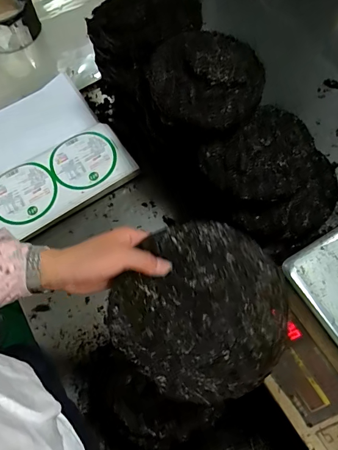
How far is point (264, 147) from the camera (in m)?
0.627
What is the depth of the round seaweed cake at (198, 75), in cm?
64.3
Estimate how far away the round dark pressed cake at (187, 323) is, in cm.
41.3
